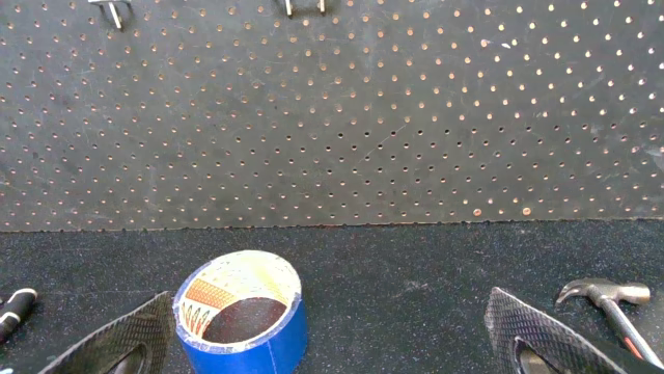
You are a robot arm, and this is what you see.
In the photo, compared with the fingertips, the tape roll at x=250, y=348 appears lower.
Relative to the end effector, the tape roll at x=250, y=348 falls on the left.
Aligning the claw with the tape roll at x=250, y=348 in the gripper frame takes 5.0 cm to the left and 10.9 cm down.
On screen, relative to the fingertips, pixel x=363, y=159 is higher.
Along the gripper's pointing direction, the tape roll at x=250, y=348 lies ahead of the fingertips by 6.2 cm.
